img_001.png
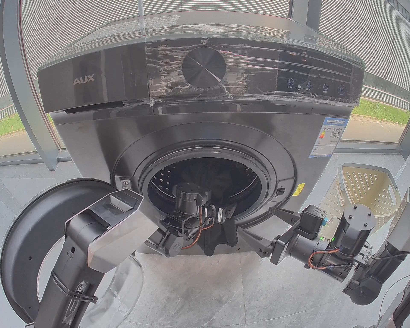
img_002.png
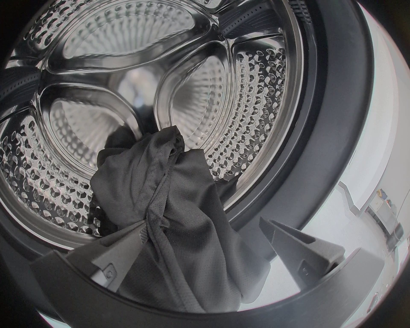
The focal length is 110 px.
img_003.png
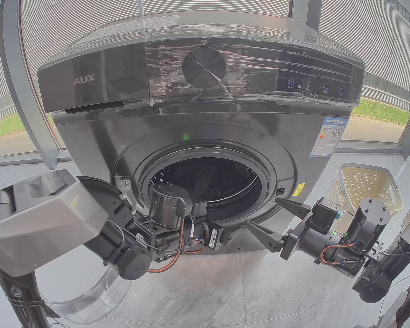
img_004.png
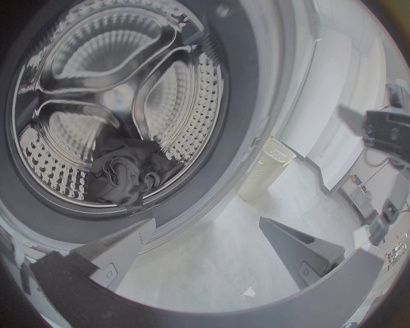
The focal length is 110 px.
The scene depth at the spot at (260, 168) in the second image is 126 mm.
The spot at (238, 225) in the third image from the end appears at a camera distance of 114 mm.
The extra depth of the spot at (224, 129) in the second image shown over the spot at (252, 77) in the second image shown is 118 mm.
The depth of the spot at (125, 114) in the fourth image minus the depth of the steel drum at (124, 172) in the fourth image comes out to 68 mm.
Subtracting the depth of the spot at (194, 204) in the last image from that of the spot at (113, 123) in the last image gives 34 mm.
